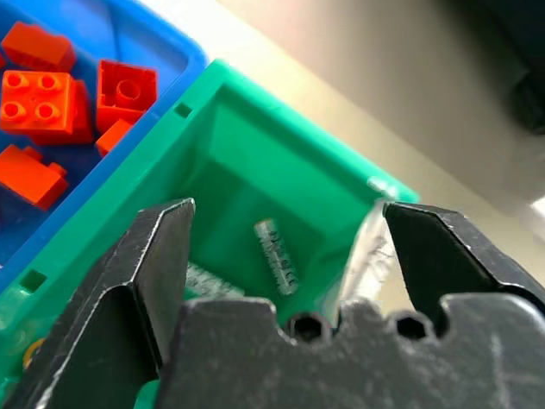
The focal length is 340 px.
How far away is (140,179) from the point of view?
131 mm

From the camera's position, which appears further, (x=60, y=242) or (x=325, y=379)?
(x=60, y=242)

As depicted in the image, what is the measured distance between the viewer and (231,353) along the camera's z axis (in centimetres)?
4.7

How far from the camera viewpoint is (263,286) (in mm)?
198

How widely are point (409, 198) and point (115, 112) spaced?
15.2cm

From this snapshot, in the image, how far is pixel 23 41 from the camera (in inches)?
7.42

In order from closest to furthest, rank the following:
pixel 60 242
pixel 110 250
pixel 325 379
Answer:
pixel 325 379
pixel 110 250
pixel 60 242

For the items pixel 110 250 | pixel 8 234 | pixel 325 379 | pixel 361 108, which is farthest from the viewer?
pixel 361 108

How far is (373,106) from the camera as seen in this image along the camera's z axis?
0.856 feet

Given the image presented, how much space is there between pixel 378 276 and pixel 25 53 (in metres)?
0.223

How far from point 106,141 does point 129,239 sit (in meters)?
0.123

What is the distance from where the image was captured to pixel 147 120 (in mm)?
147

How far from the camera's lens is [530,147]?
293mm

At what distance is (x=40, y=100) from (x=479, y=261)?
198mm

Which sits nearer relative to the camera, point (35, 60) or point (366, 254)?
point (366, 254)

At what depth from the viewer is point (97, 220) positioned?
0.123 meters

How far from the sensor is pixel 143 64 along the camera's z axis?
0.606ft

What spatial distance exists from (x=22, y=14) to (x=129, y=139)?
13.9cm

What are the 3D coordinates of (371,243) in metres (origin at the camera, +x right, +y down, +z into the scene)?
(0.042, 0.017, 0.146)

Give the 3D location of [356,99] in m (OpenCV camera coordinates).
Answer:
(0.063, -0.079, 0.258)

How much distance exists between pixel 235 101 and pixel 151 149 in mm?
44

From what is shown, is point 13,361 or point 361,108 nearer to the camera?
point 13,361

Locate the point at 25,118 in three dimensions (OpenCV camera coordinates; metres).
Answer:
(-0.123, -0.043, 0.165)
